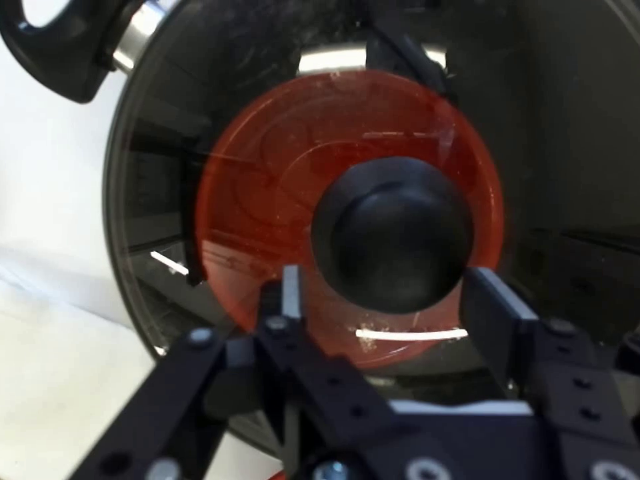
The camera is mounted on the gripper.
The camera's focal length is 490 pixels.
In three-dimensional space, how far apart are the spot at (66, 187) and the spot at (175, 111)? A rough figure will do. Approx. 15 centimeters.
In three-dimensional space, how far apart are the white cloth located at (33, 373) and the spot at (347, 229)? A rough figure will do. Approx. 27 centimeters.
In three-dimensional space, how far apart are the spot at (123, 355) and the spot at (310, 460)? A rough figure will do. Approx. 26 centimeters.
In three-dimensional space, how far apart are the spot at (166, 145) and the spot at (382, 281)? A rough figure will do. Approx. 12 centimeters.
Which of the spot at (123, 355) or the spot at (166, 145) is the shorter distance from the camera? The spot at (166, 145).
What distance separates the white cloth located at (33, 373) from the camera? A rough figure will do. Approx. 32 centimeters.
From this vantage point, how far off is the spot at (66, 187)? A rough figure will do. Approx. 32 centimeters.
